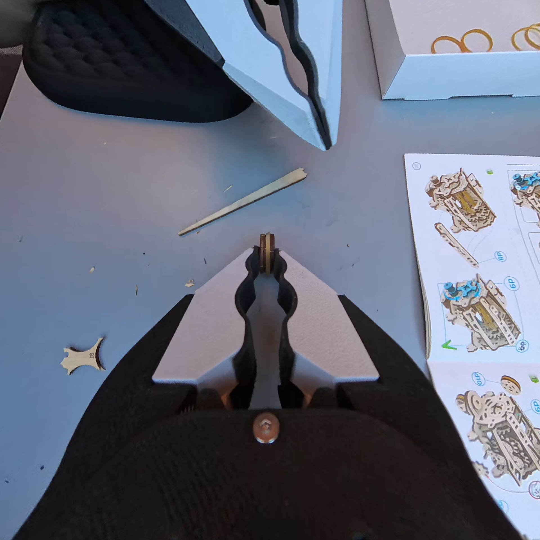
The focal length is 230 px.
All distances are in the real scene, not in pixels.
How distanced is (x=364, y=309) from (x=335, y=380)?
0.10 m

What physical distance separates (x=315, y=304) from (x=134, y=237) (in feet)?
0.46

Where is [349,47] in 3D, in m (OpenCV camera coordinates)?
(0.069, -0.194, 0.197)

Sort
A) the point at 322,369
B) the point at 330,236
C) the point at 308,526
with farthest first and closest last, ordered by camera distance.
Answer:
the point at 330,236
the point at 322,369
the point at 308,526

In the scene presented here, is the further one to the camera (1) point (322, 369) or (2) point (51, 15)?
(2) point (51, 15)

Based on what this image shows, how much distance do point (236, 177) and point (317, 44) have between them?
9.1 cm

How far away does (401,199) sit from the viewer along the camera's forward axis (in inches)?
6.77

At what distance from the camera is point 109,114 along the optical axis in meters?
0.18

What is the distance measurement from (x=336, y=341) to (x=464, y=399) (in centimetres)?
13.4

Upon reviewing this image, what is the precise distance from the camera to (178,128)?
18.0cm

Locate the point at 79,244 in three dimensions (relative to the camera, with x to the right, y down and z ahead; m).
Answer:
(-0.135, -0.018, 0.161)

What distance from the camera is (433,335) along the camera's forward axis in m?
0.15

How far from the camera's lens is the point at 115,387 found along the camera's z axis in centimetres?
6.2

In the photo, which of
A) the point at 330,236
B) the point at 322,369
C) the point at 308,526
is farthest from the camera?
the point at 330,236

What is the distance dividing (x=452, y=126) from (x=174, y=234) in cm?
23.6

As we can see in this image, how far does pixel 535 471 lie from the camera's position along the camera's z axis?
0.14 m

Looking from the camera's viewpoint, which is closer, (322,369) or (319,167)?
(322,369)

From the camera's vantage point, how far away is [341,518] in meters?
0.04

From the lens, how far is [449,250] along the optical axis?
0.534 ft

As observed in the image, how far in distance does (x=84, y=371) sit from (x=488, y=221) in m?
0.30

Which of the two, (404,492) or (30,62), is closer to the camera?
(404,492)

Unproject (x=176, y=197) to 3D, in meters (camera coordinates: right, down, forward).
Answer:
(-0.070, -0.054, 0.169)

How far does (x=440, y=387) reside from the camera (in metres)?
0.14
